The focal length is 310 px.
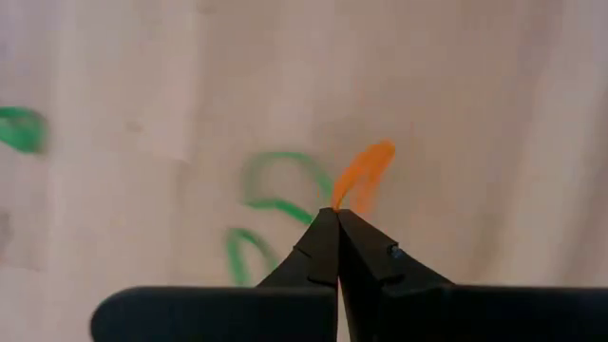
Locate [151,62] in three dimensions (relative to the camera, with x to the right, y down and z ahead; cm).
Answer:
(-9.5, -6.9, 18.7)

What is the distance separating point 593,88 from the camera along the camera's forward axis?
16.7 centimetres

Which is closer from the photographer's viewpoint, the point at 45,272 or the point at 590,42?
the point at 590,42

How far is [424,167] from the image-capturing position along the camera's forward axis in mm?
180

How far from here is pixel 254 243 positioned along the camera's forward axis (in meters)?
0.196

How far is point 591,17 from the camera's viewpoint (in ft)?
0.533

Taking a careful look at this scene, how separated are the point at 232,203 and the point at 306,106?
0.248ft

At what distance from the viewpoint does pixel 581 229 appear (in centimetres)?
17.6

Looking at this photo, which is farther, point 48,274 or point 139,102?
point 48,274

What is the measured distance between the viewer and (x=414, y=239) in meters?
0.186

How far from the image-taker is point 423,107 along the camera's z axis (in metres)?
0.176

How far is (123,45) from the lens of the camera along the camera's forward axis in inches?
7.39

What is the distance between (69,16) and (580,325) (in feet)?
0.858

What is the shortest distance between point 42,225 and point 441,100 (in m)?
0.272

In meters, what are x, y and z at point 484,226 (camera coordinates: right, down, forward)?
(0.106, 0.031, 0.181)

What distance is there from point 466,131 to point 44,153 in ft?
0.878

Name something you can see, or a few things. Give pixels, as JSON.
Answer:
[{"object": "orange rubber band", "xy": [361, 176]}]
